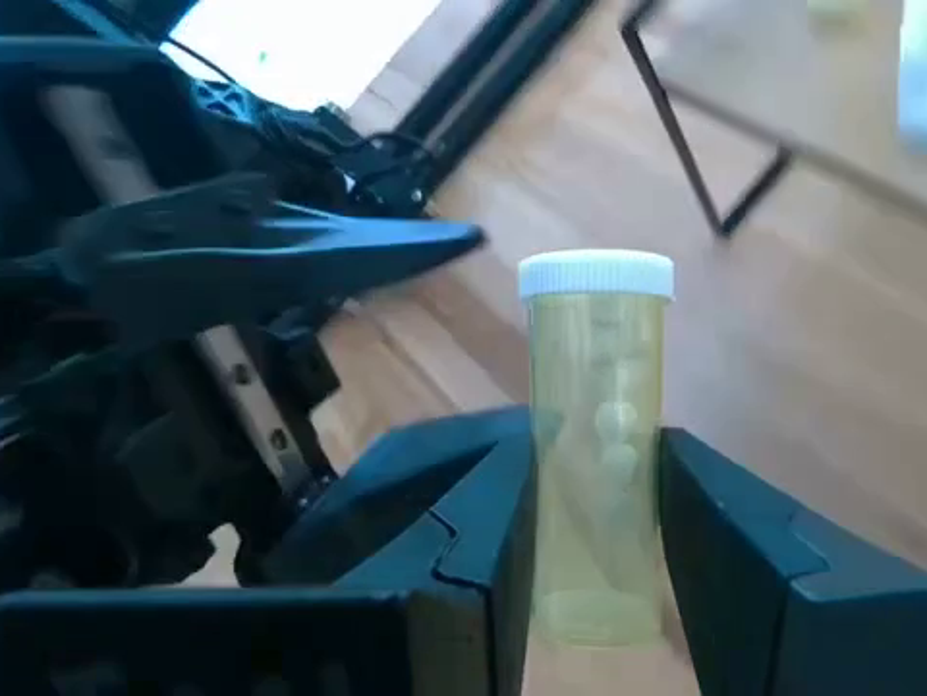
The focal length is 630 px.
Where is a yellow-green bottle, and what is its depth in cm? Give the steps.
Pixel: (597, 464)
Edge pixels: (595, 250), (595, 646)
Size in pixels = 646 - 250 = 396 px
Actual size ~ 6.5 cm
Depth = focal length * actual size / size in pixels = 630 * 6.5 / 396 = 10.3 cm
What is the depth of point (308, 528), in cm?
15.0
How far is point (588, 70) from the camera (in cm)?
50.4
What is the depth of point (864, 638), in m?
0.048
